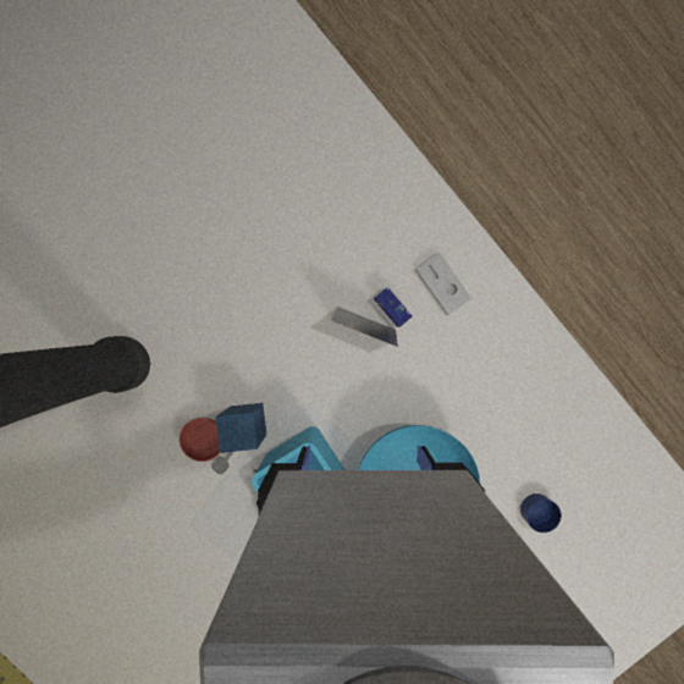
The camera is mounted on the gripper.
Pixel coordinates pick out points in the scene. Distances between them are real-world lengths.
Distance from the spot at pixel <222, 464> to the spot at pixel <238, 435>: 100 mm
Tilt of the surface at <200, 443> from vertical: 90°
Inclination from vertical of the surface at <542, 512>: 90°
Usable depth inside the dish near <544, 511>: 16 mm
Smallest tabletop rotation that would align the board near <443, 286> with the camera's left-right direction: 54°
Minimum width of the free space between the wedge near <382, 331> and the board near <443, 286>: 81 mm
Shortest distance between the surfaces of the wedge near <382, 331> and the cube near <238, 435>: 176 mm
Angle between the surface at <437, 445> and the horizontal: 32°
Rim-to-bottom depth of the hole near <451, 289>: 7 mm
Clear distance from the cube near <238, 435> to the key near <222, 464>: 21 mm
